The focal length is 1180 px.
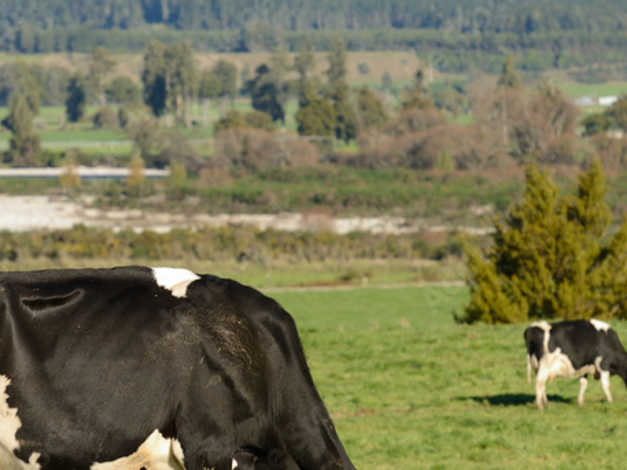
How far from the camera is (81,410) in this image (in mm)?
7026

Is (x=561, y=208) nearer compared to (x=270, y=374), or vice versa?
(x=270, y=374)

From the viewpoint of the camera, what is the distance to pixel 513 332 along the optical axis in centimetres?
2887

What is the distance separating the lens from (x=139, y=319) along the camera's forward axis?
729 centimetres

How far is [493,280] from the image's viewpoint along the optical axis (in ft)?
123

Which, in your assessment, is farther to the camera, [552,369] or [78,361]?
[552,369]

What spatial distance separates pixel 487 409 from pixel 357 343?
7.12 meters

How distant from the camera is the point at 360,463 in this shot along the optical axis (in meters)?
17.8

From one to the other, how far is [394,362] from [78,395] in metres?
19.8

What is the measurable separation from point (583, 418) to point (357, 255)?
52863mm

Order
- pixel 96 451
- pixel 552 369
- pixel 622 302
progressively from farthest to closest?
pixel 622 302, pixel 552 369, pixel 96 451

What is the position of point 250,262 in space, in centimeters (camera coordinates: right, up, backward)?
(-370, -163, -6943)

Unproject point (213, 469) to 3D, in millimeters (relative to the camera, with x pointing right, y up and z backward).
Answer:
(-605, -1422, -7100)

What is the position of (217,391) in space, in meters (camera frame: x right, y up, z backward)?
(-0.59, -0.96, -7.19)

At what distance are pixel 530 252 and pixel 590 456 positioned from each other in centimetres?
1978

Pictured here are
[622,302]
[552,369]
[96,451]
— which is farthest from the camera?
[622,302]

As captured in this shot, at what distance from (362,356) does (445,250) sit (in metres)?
45.8

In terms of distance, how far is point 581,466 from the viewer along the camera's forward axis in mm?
17068

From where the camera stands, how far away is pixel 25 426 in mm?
6993

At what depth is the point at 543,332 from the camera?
2143 cm

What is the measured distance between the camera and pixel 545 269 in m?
36.8

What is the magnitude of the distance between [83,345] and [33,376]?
34 cm

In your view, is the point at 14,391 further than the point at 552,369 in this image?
No
